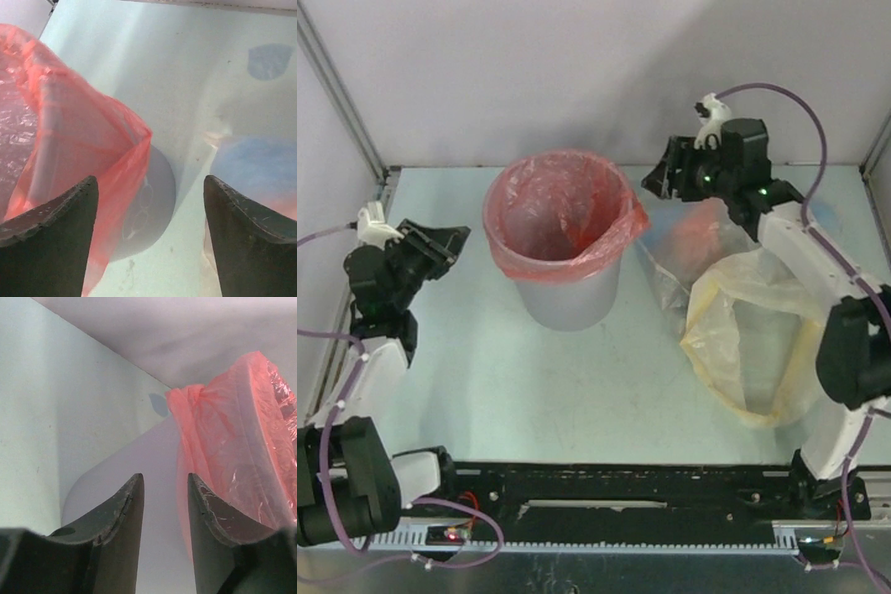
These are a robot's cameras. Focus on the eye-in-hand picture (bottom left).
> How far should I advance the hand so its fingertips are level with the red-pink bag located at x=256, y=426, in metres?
Approx. 0.038 m
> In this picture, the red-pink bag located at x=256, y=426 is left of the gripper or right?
Right
